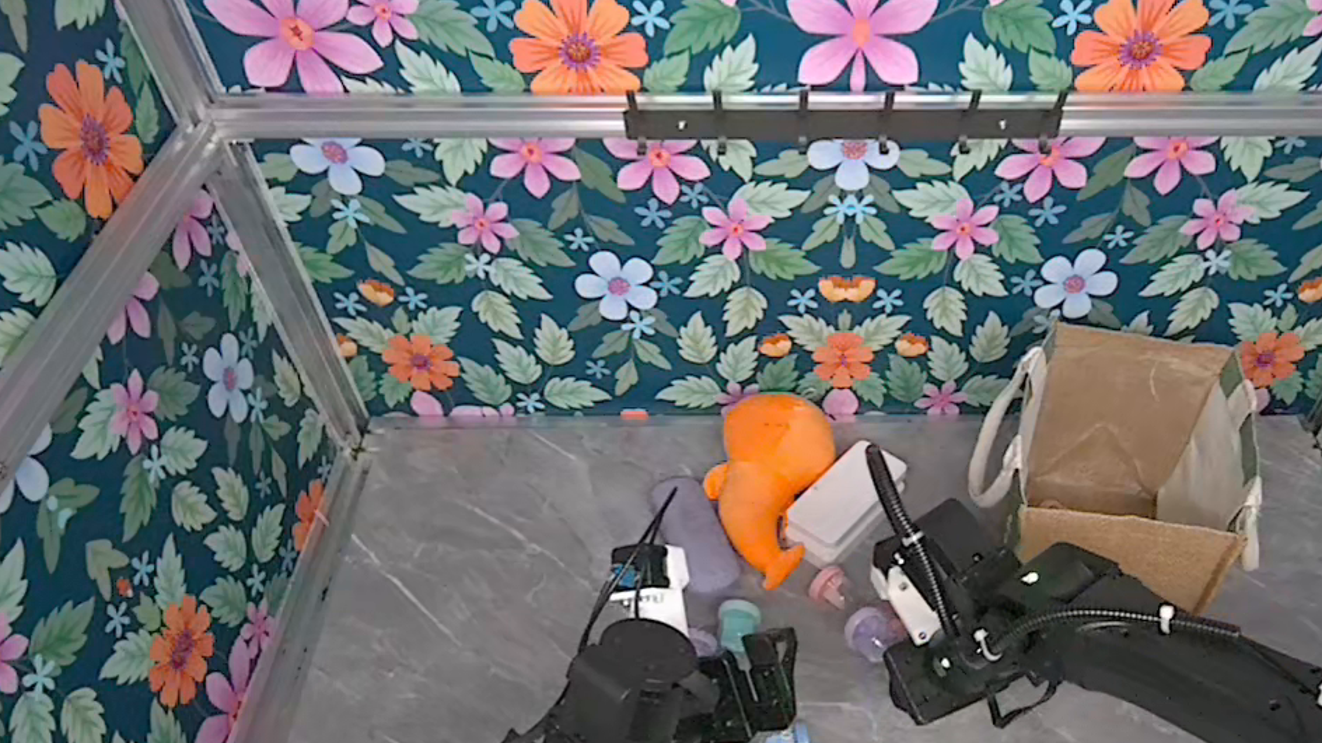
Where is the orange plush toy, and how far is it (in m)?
(776, 445), 1.103 m
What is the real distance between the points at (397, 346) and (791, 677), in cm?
71.1
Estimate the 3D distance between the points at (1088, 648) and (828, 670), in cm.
42.3
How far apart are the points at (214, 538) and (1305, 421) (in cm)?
122.9
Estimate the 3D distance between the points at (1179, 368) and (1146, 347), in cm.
3.8
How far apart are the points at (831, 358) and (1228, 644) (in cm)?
72.1
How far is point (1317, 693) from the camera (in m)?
0.513
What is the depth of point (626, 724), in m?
0.572
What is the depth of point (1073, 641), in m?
0.607
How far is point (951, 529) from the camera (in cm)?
71.2
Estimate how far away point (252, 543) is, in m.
1.074
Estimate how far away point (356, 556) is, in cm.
111.1
